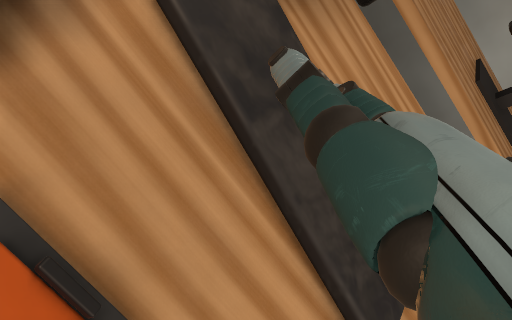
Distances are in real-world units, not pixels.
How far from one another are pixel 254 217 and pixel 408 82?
218.9cm

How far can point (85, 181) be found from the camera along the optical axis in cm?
30.3

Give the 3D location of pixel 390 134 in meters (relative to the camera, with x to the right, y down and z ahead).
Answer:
(0.029, -0.005, 0.095)

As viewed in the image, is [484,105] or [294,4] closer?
[294,4]

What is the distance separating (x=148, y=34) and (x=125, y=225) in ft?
0.576

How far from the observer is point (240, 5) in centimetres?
47.2

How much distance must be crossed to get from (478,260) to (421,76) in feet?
8.107

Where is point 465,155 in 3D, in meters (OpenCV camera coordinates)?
(0.040, -0.001, 0.086)

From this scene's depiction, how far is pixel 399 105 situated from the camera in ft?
2.569

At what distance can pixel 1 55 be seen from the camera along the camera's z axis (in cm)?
28.9

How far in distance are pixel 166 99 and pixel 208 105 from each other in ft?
0.160

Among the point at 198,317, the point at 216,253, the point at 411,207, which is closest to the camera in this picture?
the point at 411,207

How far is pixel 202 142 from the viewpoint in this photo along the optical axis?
1.302 feet

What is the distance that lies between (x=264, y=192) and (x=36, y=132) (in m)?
0.216

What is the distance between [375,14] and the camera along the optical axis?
224.7cm

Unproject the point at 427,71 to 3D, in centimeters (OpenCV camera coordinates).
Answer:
(89.1, -46.0, 231.6)

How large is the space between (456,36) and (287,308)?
1.231 metres

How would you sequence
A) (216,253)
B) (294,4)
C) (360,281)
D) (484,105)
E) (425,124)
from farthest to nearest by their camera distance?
(484,105) → (294,4) → (360,281) → (216,253) → (425,124)

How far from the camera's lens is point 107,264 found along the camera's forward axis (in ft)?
0.966

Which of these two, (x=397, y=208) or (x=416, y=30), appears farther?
(x=416, y=30)

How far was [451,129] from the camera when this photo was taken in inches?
4.05

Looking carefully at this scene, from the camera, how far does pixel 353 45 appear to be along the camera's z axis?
2.370 feet
